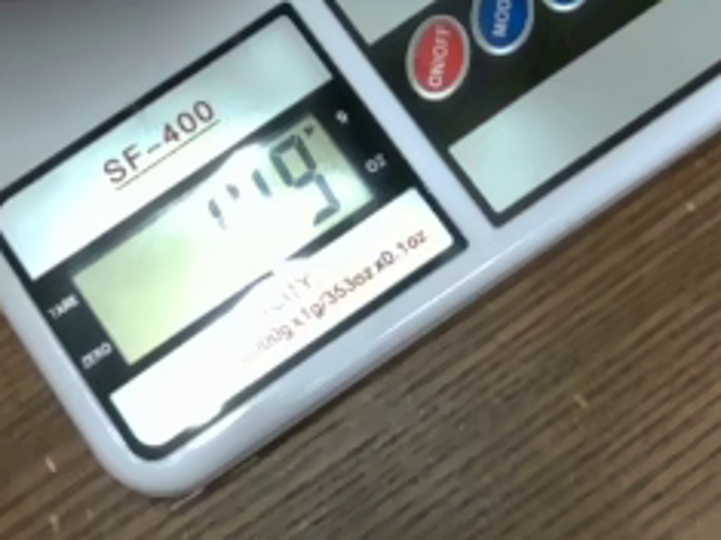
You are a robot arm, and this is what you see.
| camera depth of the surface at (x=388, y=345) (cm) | 17 |
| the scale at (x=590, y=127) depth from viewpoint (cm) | 18 |
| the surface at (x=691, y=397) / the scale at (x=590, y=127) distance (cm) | 5 |
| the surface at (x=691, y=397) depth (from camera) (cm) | 18 |
